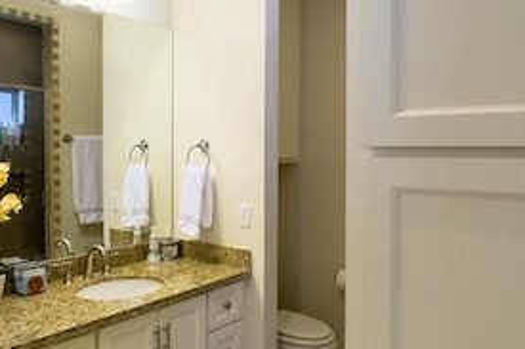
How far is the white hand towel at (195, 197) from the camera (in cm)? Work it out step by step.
Opposite edges: (199, 164), (193, 239)
Physical size ≈ 39.2 cm
Size in the image = √((199 - 193)² + (239 - 164)²) = 75 px
Focal length ≈ 490 px
Depth = focal length · physical size / size in the image = 490 · 39.2 / 75 = 256.1 cm
